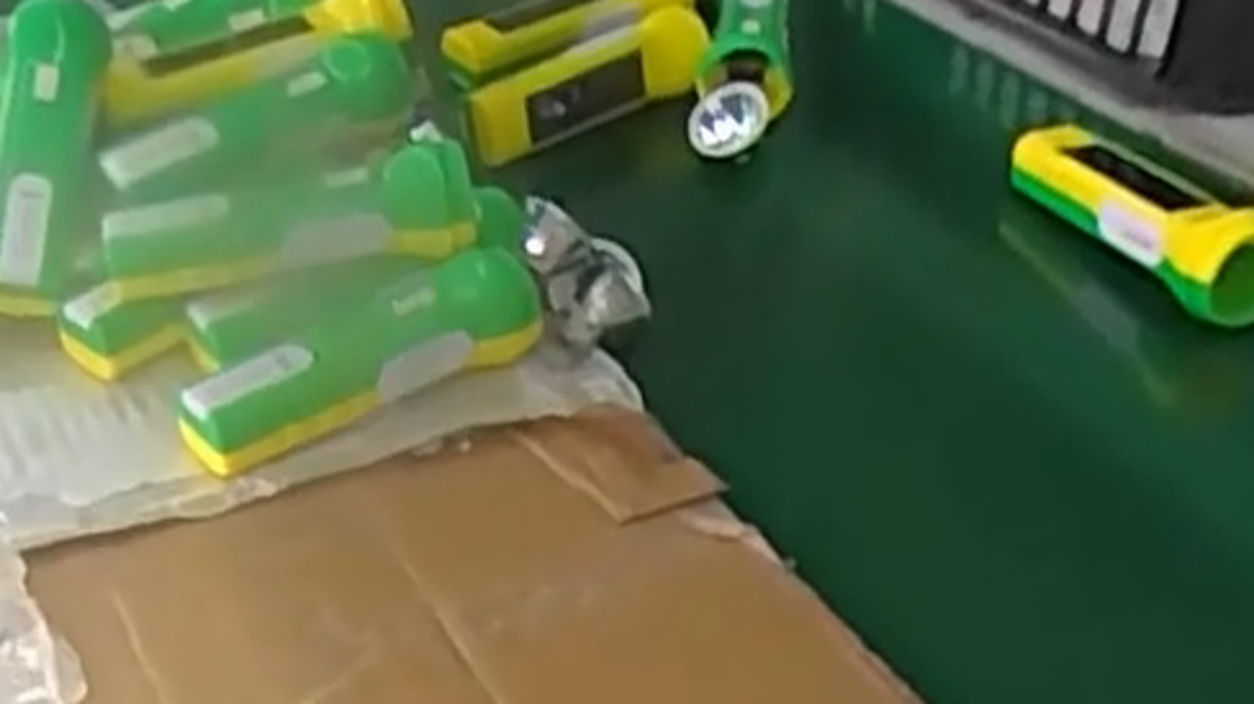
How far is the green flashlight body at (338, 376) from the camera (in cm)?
72.0
